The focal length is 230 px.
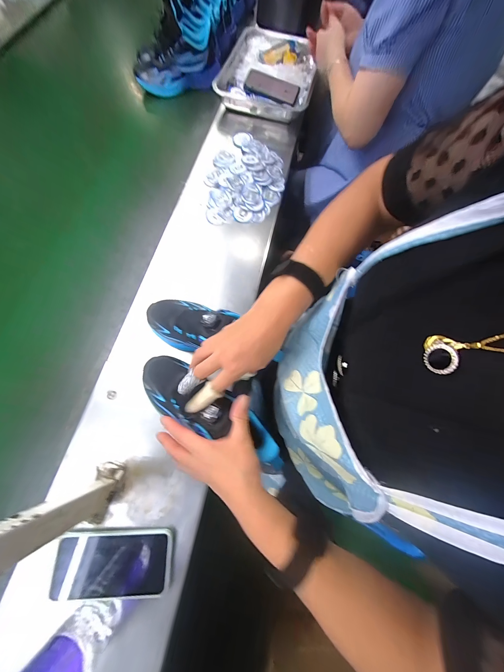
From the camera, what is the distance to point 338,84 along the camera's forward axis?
18.70 inches

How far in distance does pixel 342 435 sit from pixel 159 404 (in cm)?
28.0

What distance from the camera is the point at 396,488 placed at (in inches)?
5.79

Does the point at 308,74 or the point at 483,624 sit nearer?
the point at 483,624

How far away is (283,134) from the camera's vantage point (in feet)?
2.152

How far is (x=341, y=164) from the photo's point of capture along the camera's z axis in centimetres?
61.7

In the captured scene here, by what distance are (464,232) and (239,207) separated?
49.0cm

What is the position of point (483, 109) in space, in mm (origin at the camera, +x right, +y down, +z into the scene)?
(165, -161, 166)

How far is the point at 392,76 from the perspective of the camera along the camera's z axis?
0.412m

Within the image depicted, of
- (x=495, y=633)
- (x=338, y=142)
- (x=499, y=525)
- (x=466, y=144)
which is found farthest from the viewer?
(x=338, y=142)

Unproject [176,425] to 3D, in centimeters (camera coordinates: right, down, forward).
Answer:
(-9.8, 11.5, 30.2)

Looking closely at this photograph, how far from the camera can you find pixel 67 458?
37.9 centimetres

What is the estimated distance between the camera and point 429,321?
0.142m

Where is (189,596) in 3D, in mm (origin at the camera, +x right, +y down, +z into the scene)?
(-193, 807, 724)

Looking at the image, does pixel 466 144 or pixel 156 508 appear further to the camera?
pixel 156 508

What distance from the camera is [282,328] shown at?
0.873 ft

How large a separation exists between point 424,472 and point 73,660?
41.5cm

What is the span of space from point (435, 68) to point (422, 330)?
1.905ft

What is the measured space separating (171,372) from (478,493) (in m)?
0.348

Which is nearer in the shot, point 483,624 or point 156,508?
point 483,624

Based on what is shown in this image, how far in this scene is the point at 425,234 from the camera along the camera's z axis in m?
0.151

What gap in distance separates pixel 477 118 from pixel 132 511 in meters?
0.581

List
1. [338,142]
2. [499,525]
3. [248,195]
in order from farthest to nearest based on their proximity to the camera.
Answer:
1. [338,142]
2. [248,195]
3. [499,525]
